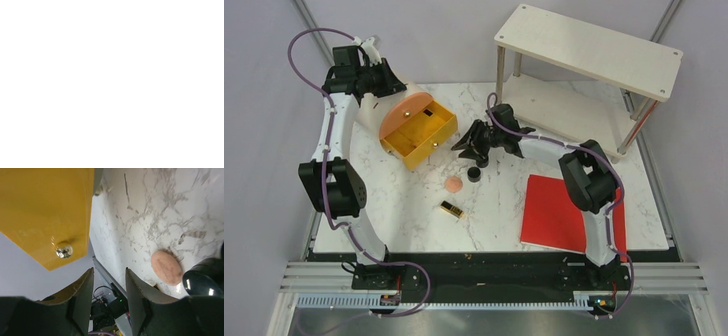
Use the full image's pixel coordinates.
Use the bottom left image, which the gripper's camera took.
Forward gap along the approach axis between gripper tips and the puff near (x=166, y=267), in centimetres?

Looks like 3.6 centimetres.

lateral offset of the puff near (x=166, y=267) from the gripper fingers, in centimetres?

8.6 centimetres to the right or so.

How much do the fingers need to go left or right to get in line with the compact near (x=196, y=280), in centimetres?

Close to 9.1 centimetres to the right.

